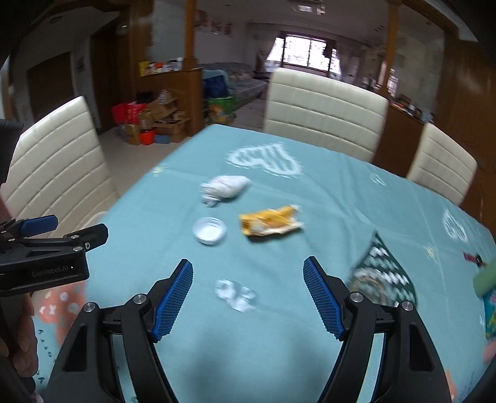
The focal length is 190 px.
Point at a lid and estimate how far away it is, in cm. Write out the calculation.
Location: (209, 231)
Opposite edges: (196, 240), (221, 220)
Span in pixels = √((221 - 196)² + (240 - 220)²) = 32 px
Real span ≈ 4.6 cm
Depth = focal length × real span / span in pixels = 190 × 4.6 / 32 = 27.3 cm
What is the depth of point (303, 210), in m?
0.310
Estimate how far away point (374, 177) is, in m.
0.413
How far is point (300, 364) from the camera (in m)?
0.148
